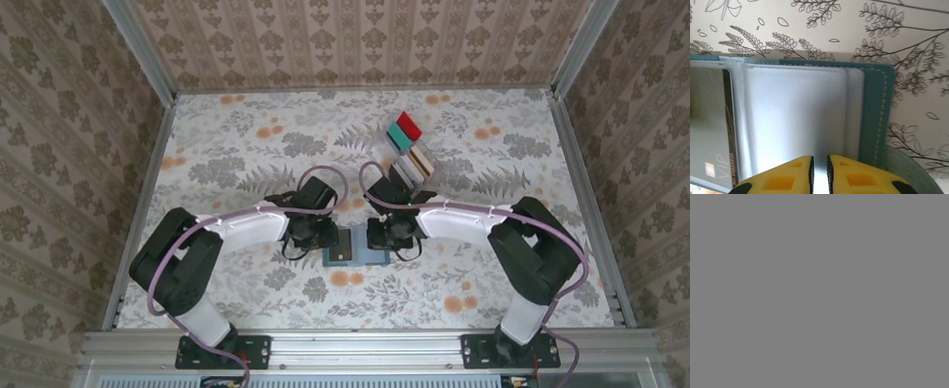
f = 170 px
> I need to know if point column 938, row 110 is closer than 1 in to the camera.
nope
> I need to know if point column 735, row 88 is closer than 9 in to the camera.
yep
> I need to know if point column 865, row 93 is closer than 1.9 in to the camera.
nope
